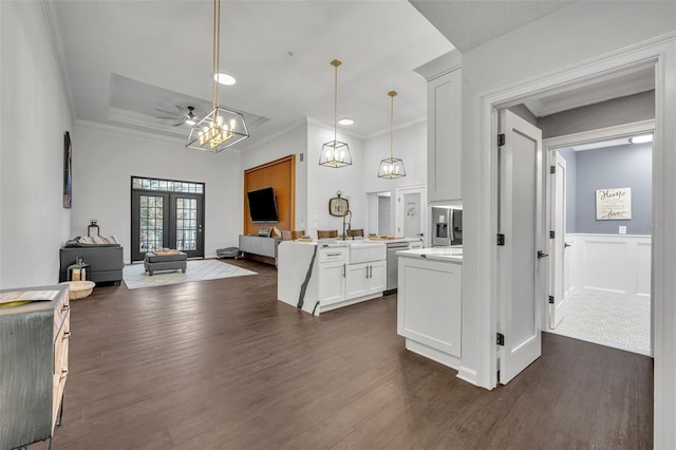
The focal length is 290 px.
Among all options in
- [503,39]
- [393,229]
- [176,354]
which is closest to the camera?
[503,39]

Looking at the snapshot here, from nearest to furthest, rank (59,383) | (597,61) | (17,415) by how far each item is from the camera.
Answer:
1. (17,415)
2. (59,383)
3. (597,61)

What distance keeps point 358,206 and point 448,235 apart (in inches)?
128

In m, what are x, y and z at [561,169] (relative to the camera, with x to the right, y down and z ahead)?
(2.87, -0.71, 3.79)

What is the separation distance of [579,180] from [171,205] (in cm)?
984

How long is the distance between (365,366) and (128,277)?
591 cm

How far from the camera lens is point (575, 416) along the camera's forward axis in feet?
5.93

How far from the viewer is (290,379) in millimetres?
2213

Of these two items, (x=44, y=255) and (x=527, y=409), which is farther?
(x=44, y=255)

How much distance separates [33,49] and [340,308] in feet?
13.7

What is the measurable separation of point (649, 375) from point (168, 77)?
6.99 meters

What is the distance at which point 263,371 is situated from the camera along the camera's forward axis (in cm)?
234

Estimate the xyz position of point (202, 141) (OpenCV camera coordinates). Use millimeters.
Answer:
(-1846, -1142, 4008)

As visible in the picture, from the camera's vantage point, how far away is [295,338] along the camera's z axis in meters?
2.99

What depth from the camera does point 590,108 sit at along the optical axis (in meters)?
3.04

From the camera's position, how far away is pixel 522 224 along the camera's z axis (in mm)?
2404

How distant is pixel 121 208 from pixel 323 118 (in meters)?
5.91

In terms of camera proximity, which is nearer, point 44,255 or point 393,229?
point 44,255

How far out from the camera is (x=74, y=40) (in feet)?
13.3

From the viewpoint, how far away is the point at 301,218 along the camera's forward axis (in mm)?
7266

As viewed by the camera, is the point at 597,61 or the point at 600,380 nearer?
the point at 597,61

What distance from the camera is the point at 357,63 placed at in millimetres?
4559

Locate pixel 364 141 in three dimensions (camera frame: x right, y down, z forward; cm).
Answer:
(75, -233, 819)
